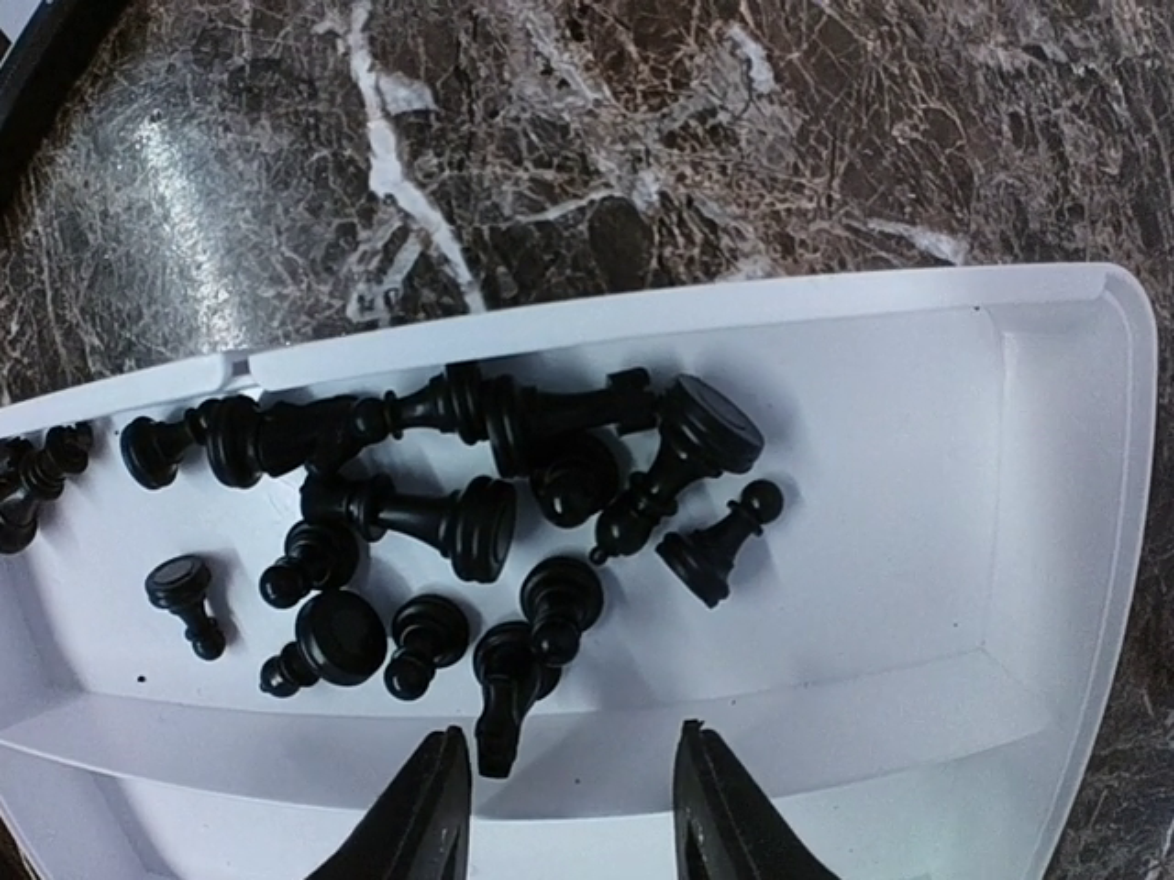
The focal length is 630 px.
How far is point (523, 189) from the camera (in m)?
0.110
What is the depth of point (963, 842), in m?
0.118
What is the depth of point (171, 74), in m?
0.108
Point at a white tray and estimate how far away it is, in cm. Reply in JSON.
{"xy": [907, 660], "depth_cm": 11.8}
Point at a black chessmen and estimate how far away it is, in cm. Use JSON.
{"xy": [703, 554], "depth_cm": 10.7}
